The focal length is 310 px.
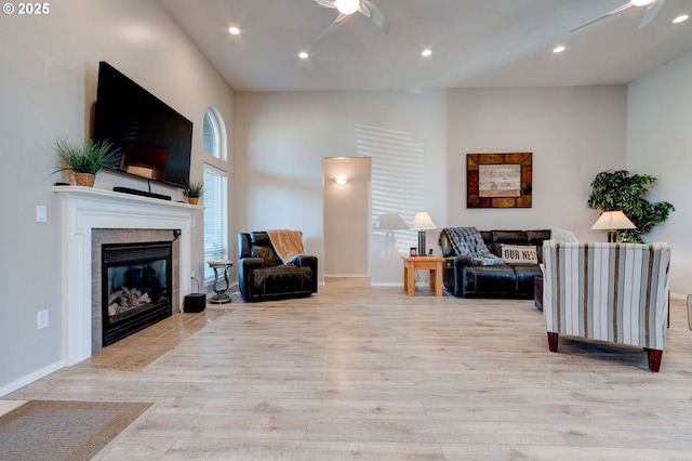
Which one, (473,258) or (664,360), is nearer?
(664,360)

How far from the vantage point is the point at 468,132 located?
17.5ft

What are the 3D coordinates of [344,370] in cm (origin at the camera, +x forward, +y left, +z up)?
(207, 1, -94)

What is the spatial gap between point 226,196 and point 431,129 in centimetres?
368

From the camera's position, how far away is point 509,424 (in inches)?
58.8

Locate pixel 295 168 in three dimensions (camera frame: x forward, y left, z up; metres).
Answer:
(5.46, 0.89, 1.10)

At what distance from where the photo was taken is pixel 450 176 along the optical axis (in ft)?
17.6

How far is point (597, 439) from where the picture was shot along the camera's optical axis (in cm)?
139

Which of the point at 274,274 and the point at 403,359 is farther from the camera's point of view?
the point at 274,274

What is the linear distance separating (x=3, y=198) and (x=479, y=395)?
2.93 m

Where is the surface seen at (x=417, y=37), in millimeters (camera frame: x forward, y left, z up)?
(3801, -884, 2372)

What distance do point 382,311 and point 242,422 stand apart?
236 centimetres

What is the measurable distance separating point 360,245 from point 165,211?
4.11 m

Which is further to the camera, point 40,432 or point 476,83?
point 476,83

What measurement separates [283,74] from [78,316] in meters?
4.07

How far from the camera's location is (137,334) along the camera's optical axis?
2762mm

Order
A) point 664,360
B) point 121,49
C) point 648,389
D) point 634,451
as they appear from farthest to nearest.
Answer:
point 121,49, point 664,360, point 648,389, point 634,451

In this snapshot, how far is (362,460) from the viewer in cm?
126

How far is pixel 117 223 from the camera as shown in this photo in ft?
8.48

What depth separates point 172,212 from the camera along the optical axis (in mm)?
3373

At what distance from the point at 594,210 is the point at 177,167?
20.6 ft

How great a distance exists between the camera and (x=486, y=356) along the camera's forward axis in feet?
7.59

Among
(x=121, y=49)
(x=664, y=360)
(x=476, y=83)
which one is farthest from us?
(x=476, y=83)
